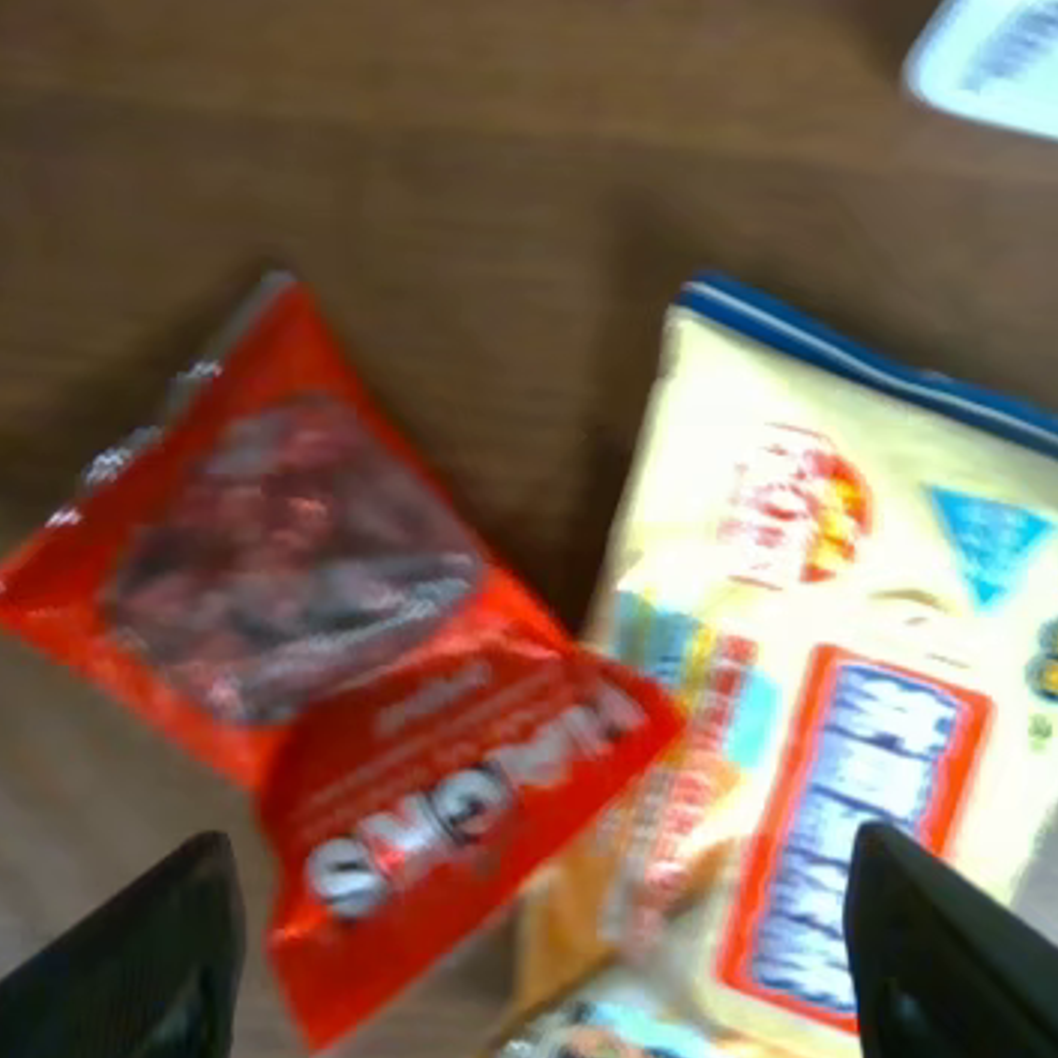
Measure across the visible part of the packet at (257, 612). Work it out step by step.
True size ≈ 14.5 cm
Opposite edges: (111, 449), (513, 898)
Size in pixels = √((513 - 111)² + (898 - 449)²) = 603 px
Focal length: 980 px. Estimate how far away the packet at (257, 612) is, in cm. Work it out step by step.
Depth = focal length · true size / size in pixels = 980 · 14.5 / 603 = 23.6 cm
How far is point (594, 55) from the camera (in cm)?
24.7
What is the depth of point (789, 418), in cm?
22.4
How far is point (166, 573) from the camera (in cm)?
22.8
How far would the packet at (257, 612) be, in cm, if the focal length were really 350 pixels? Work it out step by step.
Depth = focal length · true size / size in pixels = 350 · 14.5 / 603 = 8.4 cm
